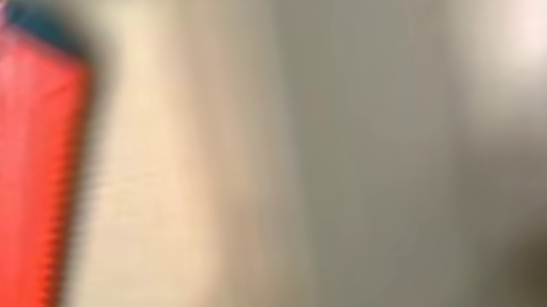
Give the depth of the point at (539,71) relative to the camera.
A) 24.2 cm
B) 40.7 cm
A
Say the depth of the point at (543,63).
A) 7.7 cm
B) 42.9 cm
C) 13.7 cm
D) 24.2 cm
D
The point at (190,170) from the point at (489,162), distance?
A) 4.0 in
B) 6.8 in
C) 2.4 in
A
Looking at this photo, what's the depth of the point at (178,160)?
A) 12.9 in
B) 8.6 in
B
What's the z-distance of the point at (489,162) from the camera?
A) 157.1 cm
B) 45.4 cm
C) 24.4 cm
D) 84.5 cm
C
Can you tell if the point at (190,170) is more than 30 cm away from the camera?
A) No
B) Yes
A
